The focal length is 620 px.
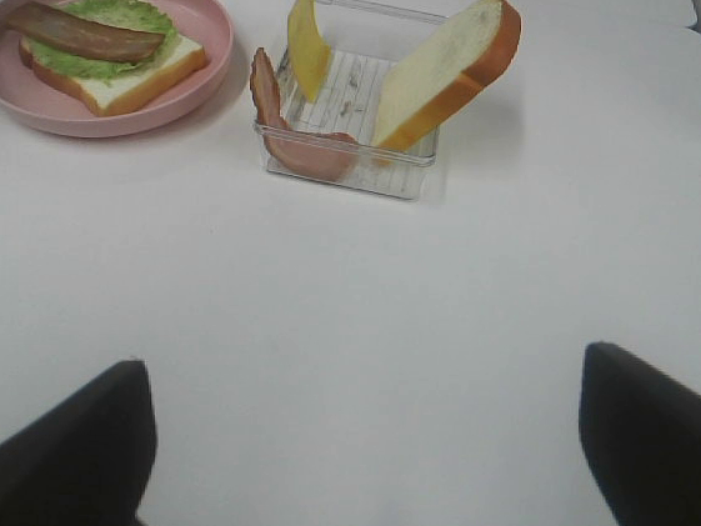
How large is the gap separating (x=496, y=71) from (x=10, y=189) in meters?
0.35

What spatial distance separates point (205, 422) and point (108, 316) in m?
0.10

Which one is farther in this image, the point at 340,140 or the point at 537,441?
the point at 340,140

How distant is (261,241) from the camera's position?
17.13 inches

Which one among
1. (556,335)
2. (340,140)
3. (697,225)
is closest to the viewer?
(556,335)

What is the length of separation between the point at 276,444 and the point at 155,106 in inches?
10.35

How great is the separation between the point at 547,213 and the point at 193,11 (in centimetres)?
36.2

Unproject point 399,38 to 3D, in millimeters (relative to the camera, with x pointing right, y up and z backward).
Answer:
(44, 204, -557)

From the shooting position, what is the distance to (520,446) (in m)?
0.36

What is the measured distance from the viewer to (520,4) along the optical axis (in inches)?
25.66

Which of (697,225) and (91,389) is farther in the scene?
(697,225)

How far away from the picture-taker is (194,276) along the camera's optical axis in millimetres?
413

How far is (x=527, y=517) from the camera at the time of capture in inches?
13.39

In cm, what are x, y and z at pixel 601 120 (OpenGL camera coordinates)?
(22.2, 12.6, -54.7)

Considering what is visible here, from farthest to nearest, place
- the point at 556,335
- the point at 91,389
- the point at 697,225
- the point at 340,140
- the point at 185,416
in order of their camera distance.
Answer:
1. the point at 697,225
2. the point at 340,140
3. the point at 556,335
4. the point at 185,416
5. the point at 91,389

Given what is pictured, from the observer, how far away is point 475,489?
1.137ft

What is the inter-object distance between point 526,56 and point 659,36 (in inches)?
6.20

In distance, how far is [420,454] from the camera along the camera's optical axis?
355 mm

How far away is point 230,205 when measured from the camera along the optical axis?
1.483 ft

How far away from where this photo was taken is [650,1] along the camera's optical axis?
0.68 m

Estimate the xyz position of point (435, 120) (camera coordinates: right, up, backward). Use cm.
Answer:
(6.1, 10.2, -44.2)

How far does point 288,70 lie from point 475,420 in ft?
1.00
